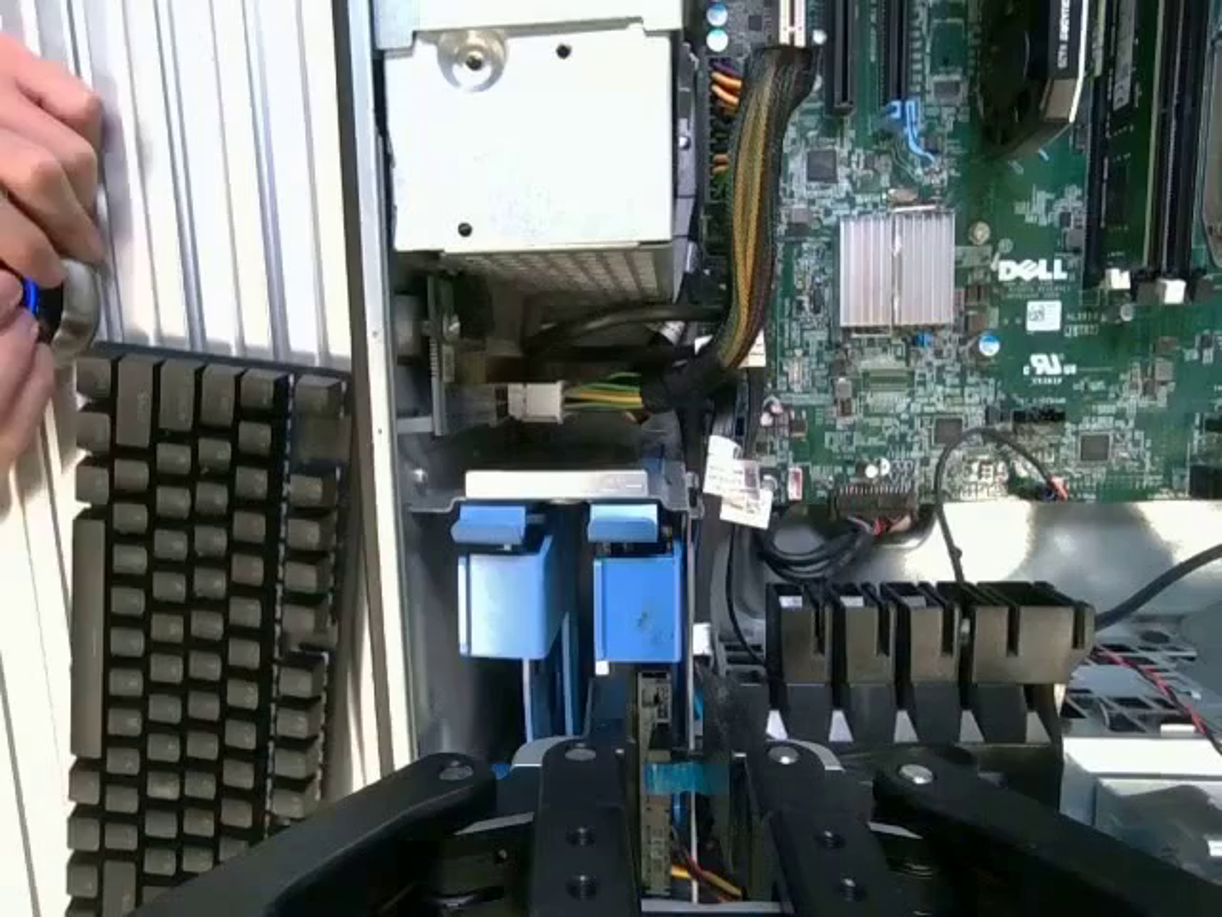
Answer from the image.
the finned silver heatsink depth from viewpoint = 29.4 cm
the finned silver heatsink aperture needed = 4.3 cm
